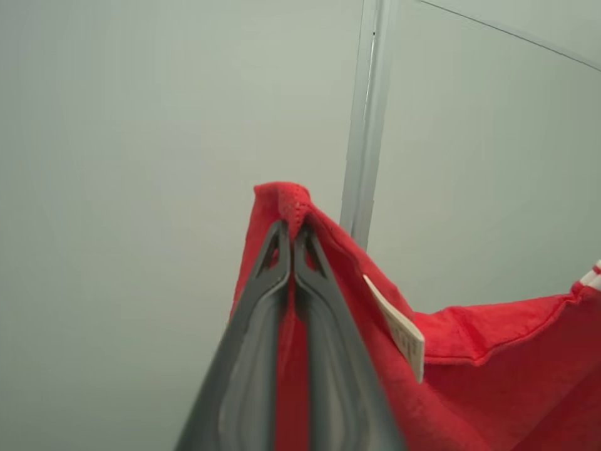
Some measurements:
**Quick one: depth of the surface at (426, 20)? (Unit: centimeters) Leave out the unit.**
54.8

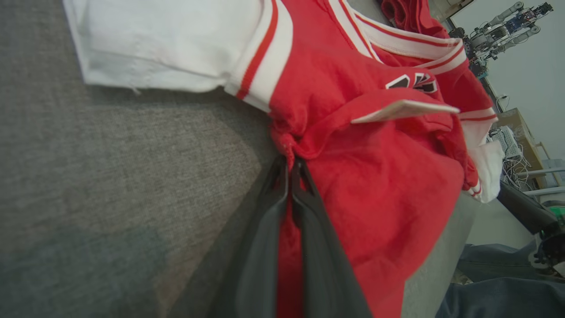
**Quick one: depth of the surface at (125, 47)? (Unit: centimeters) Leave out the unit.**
6.1

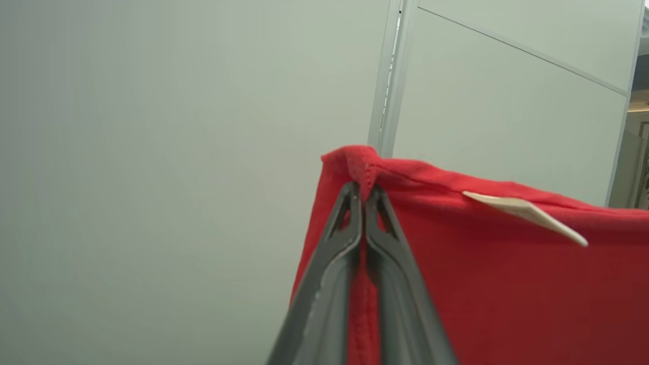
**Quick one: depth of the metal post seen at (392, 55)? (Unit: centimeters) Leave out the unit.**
65.8

